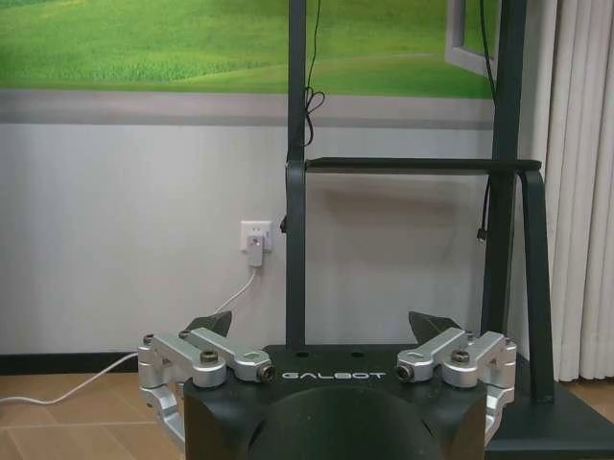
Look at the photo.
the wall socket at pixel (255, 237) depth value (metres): 1.02
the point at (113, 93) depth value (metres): 0.98
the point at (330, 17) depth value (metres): 0.99
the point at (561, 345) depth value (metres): 0.98
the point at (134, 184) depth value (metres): 1.01
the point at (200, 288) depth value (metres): 1.06
